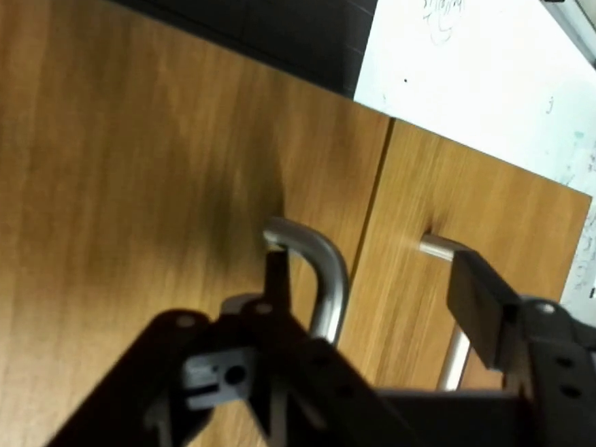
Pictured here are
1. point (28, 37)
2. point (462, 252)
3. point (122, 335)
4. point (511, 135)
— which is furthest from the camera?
point (511, 135)

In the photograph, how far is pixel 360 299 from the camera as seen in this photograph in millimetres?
216

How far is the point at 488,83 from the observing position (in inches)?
54.88

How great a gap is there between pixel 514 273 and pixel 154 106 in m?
0.305

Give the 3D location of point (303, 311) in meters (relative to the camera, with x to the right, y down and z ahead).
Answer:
(0.002, 0.033, 0.188)

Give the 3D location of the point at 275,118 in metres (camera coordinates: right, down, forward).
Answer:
(-0.007, -0.033, 0.158)

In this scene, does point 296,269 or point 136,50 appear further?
point 296,269

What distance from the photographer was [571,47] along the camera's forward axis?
1.795 m

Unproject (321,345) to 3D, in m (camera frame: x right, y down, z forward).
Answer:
(0.005, 0.025, 0.101)

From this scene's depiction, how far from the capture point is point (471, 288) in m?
0.156

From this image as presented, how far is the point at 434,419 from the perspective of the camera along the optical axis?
0.090 m

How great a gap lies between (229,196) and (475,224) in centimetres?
18.0

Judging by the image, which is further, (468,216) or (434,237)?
(468,216)

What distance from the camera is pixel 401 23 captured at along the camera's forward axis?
1019mm

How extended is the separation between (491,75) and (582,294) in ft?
7.781

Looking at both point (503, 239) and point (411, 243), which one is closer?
point (411, 243)

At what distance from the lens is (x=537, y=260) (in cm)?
39.2

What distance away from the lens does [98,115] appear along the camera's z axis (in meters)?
0.118

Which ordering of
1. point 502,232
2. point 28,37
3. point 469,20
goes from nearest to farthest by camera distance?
point 28,37, point 502,232, point 469,20

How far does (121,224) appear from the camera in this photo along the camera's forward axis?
0.129m

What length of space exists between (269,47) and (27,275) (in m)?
0.489

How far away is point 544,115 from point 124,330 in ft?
6.376

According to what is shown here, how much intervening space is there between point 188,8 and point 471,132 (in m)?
1.096
